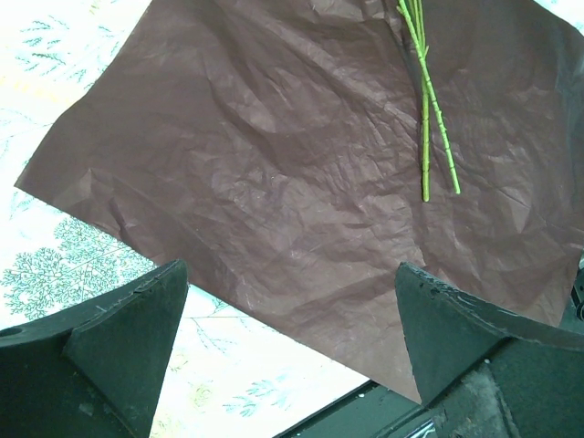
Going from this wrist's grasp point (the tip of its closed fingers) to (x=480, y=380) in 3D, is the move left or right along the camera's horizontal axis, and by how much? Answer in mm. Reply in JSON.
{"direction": "right", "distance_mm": 45}

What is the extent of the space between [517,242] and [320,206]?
0.254m

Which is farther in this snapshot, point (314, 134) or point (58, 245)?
point (314, 134)

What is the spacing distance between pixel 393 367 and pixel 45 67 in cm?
41.9

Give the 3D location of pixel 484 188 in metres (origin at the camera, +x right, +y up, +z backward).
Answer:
(0.228, 0.040, -0.420)

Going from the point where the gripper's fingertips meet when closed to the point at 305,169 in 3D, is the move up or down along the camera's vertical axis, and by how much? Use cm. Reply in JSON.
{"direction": "up", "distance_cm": 7.2}

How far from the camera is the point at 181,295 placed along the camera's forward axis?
14.3 centimetres

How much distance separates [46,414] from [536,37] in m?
0.619

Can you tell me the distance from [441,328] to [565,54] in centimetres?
56.4

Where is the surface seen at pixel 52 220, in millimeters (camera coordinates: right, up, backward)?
(-195, 2, -285)

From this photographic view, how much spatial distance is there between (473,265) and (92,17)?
1.491 ft

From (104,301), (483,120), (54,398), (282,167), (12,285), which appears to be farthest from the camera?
(483,120)

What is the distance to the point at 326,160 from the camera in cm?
36.4

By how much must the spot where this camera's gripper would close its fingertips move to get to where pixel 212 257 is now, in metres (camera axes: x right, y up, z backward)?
(-0.071, -0.012, -0.169)

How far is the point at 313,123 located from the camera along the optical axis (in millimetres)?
365

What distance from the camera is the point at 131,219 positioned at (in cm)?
30.2

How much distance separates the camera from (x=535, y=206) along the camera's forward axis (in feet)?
1.435

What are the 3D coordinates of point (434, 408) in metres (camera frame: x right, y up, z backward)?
(0.043, -0.056, -0.106)

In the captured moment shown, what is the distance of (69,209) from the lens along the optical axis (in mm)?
289

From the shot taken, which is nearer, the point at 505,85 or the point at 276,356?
the point at 276,356

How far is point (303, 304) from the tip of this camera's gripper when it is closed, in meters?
0.197

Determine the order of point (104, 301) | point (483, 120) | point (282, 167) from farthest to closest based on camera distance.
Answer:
point (483, 120) → point (282, 167) → point (104, 301)

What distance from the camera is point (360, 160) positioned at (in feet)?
1.232

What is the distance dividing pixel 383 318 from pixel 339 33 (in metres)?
0.308

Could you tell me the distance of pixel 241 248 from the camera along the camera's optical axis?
327 mm

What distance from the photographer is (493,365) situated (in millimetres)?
76

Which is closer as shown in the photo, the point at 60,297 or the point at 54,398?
the point at 54,398
